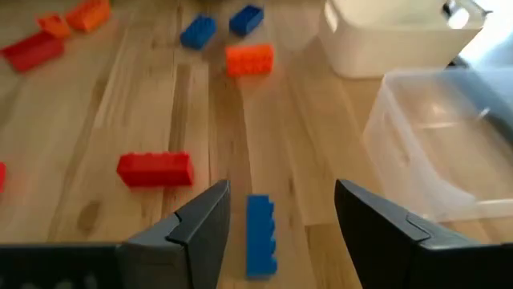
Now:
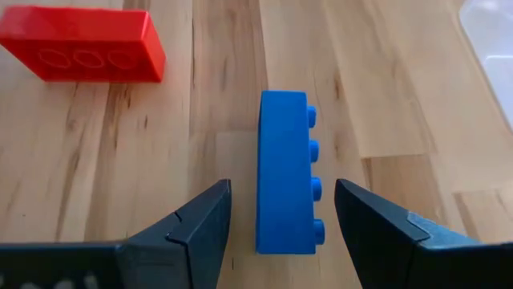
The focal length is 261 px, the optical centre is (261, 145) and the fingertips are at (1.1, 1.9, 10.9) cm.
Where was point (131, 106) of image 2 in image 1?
[176, 200]
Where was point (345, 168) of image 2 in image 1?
[294, 233]
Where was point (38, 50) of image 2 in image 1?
[133, 175]
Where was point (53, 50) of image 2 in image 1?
[140, 175]
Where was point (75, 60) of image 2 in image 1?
[149, 179]
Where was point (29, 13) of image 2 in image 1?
[130, 158]
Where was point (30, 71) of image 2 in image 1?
[124, 184]
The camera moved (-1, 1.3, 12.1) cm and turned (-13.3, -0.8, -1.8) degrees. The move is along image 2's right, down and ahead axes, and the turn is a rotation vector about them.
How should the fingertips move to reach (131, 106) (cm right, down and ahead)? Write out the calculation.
Match in image 1: (176, 200)
Lens distortion: small
Without the rotation = (176, 200) rotated by (13.3, 0.8, 1.8) degrees = (181, 136)
Shift in x = 181 - 131 = 50 px
Pixels from centre = 181 - 261 = -80 px
Depth = (focal length * move right - pixels from centre * move ahead) / shift = (261 * (-1) - (-80) * 12.1) / 50 = (-261 - (-968)) / 50 = 707 / 50 = 14.1 cm
Right of the camera = (x - centre x) * depth / focal length = (131 - 261) * 14.1 / 261 = -7.0 cm
Down from the camera = (y - centre y) * depth / focal length = (106 - 145) * 14.1 / 261 = -2.1 cm
From the fingertips = (right, down, depth) - fingertips = (-7.0, -2.1, 14.1) - (1.1, 1.9, 10.9) = (-8.1, -4.0, 3.2) cm
Would closing now pinch that exact spot? no
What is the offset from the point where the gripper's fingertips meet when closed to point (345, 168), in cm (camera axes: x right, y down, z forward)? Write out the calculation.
Match in image 1: (294, 233)
Lens distortion: small
Without the rotation = (294, 233) rotated by (13.3, 0.8, 1.8) degrees = (294, 170)
Shift in x = 294 - 345 = -51 px
Pixels from centre = 294 - 261 = 33 px
Depth = (focal length * move right - pixels from centre * move ahead) / shift = (261 * (-1) - 33 * 12.1) / (-51) = (-261 - 399.3) / (-51) = -660.3 / (-51) = 12.9 cm
Right of the camera = (x - centre x) * depth / focal length = (345 - 261) * 12.9 / 261 = 4.2 cm
Down from the camera = (y - centre y) * depth / focal length = (168 - 145) * 12.9 / 261 = 1.1 cm
From the fingertips = (right, down, depth) - fingertips = (4.2, 1.1, 12.9) - (1.1, 1.9, 10.9) = (3.1, -0.8, 2.0) cm
Would closing now pinch that exact spot? no
